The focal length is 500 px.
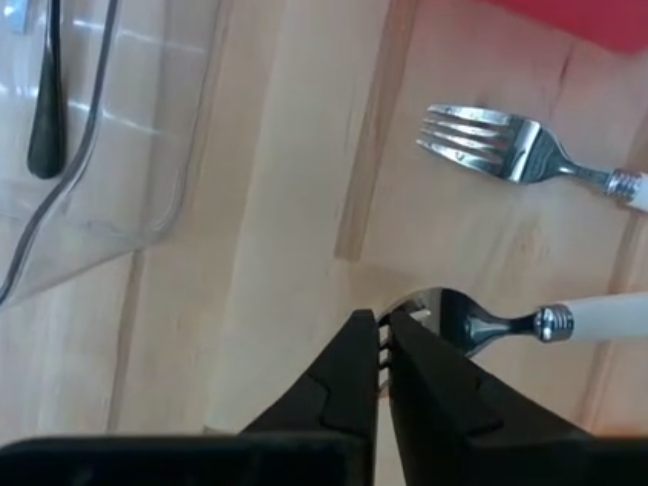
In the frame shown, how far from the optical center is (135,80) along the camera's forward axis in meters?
0.227

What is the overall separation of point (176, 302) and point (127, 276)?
0.027 meters

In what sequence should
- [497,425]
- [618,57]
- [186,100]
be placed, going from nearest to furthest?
[497,425], [618,57], [186,100]

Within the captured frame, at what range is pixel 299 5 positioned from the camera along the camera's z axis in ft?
0.692

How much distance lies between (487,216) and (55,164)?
0.651ft

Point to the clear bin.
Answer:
(72,195)

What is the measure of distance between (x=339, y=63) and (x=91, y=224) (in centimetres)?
13.8

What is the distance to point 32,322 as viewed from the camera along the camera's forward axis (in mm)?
250

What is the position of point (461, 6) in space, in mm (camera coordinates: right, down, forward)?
(56, -96, 200)

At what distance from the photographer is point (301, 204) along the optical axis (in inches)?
8.67

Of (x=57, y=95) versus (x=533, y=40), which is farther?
(x=57, y=95)

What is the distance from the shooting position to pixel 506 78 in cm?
20.0

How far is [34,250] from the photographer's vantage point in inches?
9.64

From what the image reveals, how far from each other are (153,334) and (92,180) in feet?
0.258

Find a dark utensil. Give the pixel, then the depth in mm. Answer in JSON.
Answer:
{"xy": [45, 103], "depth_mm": 232}

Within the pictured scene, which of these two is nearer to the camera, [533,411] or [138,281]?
[533,411]

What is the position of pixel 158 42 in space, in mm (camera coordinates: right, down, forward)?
(-74, -90, 223)

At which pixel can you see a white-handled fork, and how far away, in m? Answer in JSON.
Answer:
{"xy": [608, 318], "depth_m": 0.185}

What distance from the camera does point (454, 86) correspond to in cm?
20.4

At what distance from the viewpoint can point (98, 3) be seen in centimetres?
22.6
